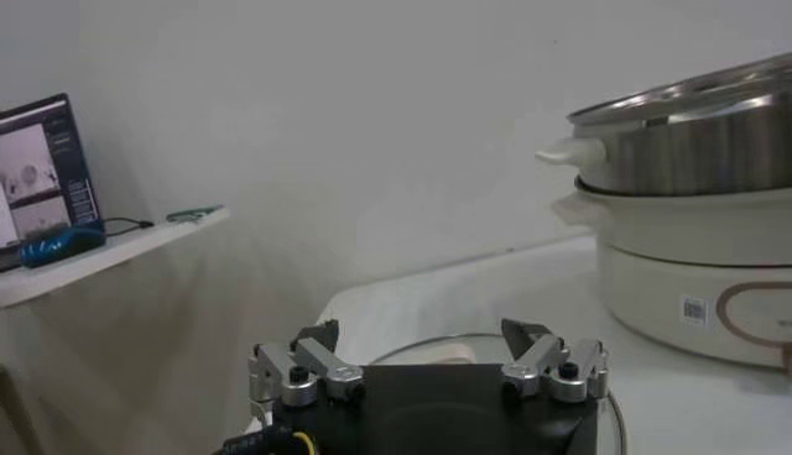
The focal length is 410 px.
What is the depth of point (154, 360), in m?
0.91
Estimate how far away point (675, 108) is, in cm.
29.4
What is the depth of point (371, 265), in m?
0.77
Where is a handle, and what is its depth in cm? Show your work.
Position in the image: (576, 152)
Edge pixels: (536, 153), (605, 153)
Size in the image = 605 - 536 = 69 px
Actual size: about 6.5 cm
Depth = focal length * actual size / size in the image = 410 * 6.5 / 69 = 38.6 cm
